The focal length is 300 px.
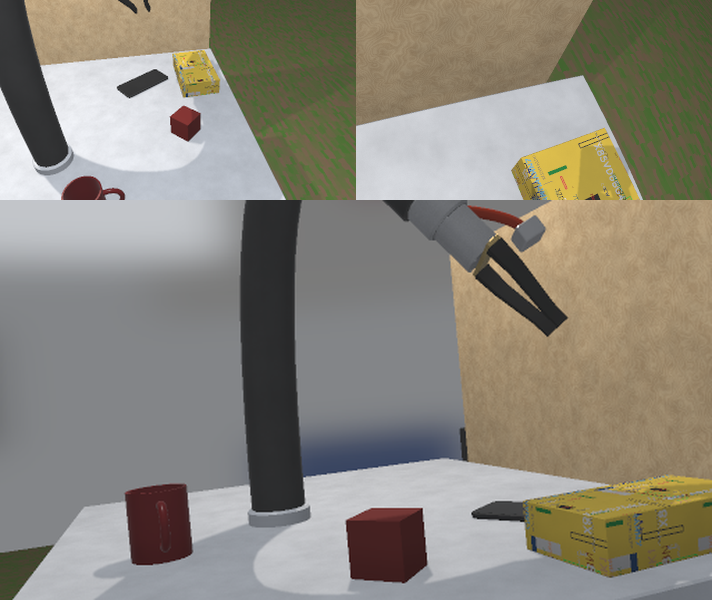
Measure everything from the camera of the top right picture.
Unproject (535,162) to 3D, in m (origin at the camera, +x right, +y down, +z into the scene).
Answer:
(0.002, 0.065, 0.312)

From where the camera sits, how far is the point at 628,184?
1.084 ft

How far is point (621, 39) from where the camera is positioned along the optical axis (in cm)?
170.1

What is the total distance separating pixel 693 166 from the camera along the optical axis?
1404 mm

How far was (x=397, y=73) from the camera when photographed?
1.243ft

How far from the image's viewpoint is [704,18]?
2.20 meters

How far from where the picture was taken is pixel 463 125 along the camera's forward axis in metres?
0.36

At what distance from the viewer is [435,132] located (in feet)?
1.14

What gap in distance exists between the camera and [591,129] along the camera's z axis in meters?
0.41

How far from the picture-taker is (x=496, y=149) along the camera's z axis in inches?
14.18
